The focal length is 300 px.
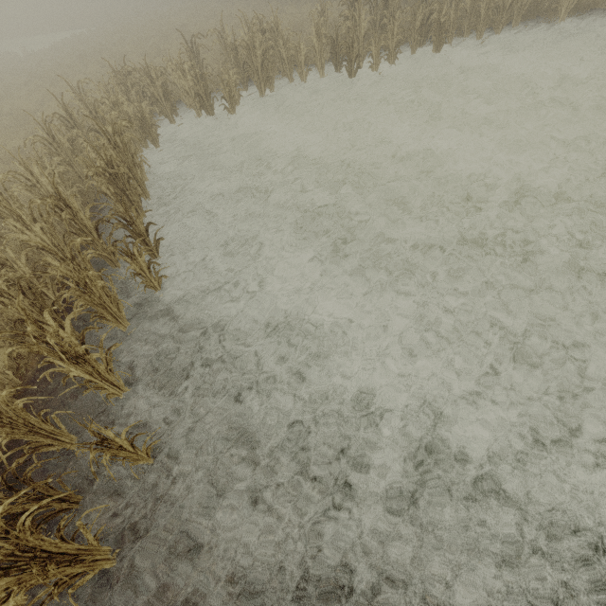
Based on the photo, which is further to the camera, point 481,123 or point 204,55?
point 204,55

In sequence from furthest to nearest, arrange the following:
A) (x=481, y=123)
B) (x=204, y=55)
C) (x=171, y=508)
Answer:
(x=204, y=55)
(x=481, y=123)
(x=171, y=508)

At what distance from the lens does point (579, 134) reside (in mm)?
6887

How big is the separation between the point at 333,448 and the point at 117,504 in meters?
2.64

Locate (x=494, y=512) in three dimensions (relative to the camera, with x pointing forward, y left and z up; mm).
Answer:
(3061, -1937, -2118)

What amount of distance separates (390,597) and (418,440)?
4.75ft

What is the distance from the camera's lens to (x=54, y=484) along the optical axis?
383cm

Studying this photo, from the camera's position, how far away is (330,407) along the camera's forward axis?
393 centimetres

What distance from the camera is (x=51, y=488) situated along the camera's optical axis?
3.25 m

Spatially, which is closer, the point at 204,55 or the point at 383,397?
the point at 383,397

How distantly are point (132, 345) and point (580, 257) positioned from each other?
7.43 meters

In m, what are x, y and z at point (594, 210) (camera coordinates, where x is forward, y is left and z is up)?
(5.43, -5.22, 1.65)

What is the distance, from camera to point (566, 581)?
8.84ft

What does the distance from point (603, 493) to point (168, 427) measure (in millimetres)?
4934

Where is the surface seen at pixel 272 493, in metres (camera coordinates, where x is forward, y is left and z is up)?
(3.44, 0.35, -2.17)

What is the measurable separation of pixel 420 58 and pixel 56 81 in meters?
18.6

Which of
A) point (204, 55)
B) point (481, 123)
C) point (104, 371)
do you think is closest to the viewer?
point (104, 371)

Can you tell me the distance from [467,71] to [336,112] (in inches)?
170

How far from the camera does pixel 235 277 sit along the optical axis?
566cm

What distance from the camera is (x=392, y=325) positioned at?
180 inches

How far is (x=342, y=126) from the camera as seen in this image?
890 centimetres

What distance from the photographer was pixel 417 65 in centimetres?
1035
